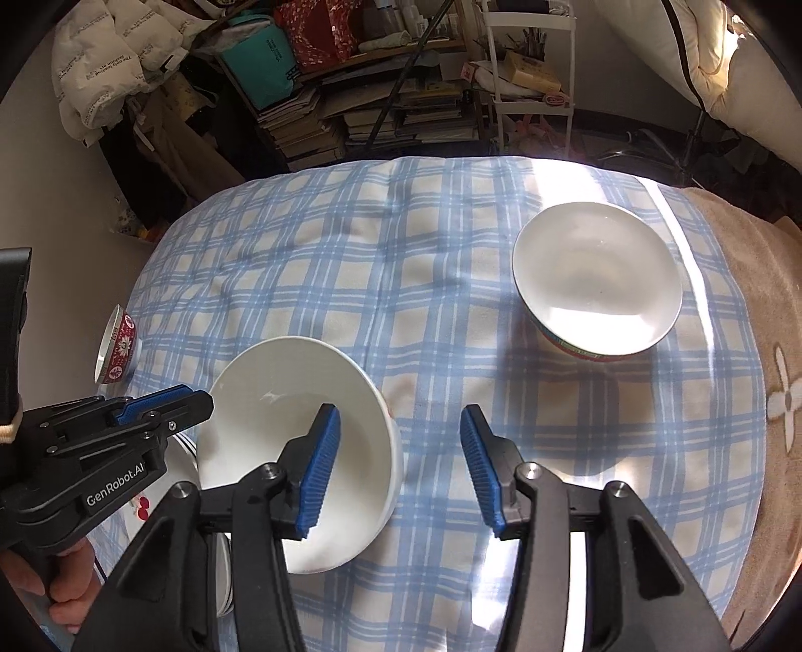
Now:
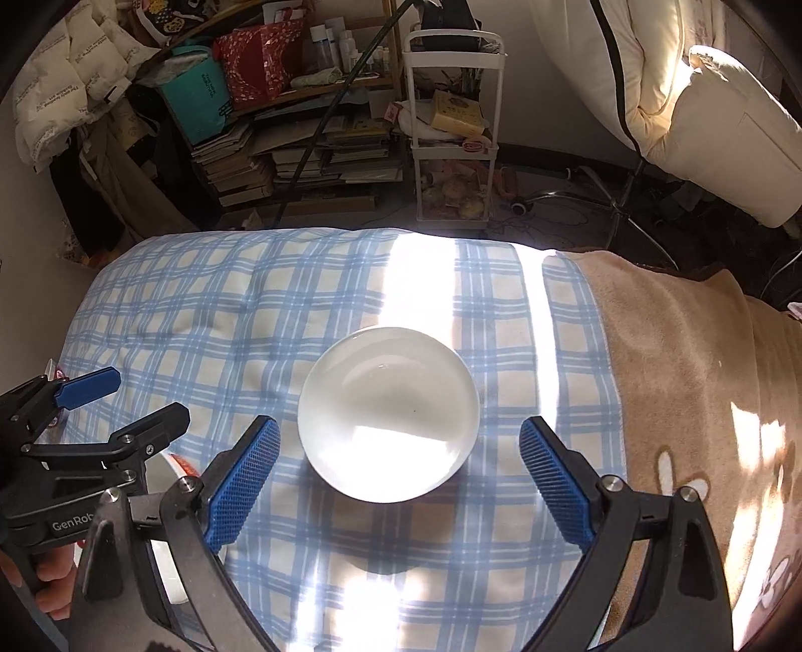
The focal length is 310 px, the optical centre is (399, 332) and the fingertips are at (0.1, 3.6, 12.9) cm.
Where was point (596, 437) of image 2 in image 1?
[735, 323]
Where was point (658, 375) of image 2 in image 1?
[761, 284]
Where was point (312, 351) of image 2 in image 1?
[490, 239]
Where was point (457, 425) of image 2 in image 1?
[650, 297]
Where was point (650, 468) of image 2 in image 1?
[772, 360]
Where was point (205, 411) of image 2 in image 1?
[351, 316]
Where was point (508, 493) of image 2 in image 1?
[690, 368]
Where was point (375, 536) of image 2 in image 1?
[581, 429]
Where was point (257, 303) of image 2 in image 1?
[405, 206]
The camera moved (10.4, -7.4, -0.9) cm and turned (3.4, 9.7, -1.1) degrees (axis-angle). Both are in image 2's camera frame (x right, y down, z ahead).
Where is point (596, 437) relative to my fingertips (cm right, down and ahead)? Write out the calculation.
Same point in image 1: (735, 323)
Lens distortion: too large to triangulate
Estimated depth ≈ 19.5 cm
Right of the camera ≈ 15.3 cm
Down from the camera ≈ 8.1 cm
From the fingertips = (right, down, depth) - fingertips = (15.3, 8.1, 19.5) - (0.1, 3.6, 12.9) = (15.2, 4.5, 6.6) cm
Would closing now pinch that exact spot? no
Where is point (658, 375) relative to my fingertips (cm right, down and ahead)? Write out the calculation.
Same point in image 1: (761, 284)
Lens distortion: too large to triangulate
Estimated depth ≈ 21.1 cm
Right of the camera ≈ 24.0 cm
Down from the camera ≈ 4.0 cm
From the fingertips = (right, down, depth) - fingertips = (24.0, 4.0, 21.1) - (0.1, 3.6, 12.9) = (23.9, 0.4, 8.2) cm
Would closing now pinch that exact spot? no
